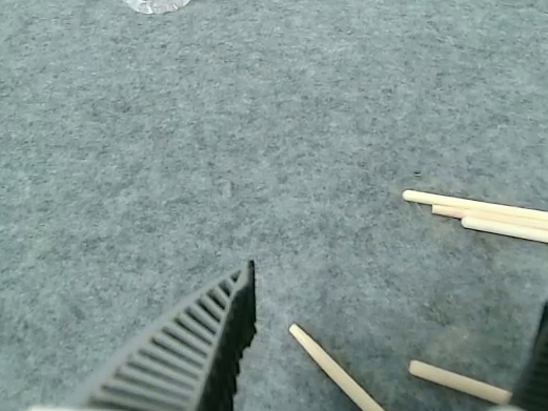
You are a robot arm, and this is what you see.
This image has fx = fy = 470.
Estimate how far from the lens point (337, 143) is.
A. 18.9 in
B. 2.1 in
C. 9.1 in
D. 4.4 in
C.

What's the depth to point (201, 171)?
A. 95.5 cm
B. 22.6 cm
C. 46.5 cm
B.

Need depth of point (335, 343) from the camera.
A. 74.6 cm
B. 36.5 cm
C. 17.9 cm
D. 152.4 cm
C.

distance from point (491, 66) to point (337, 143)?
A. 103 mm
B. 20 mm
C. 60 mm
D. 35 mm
A.

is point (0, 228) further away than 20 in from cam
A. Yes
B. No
B.

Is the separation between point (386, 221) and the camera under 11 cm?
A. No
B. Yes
A.

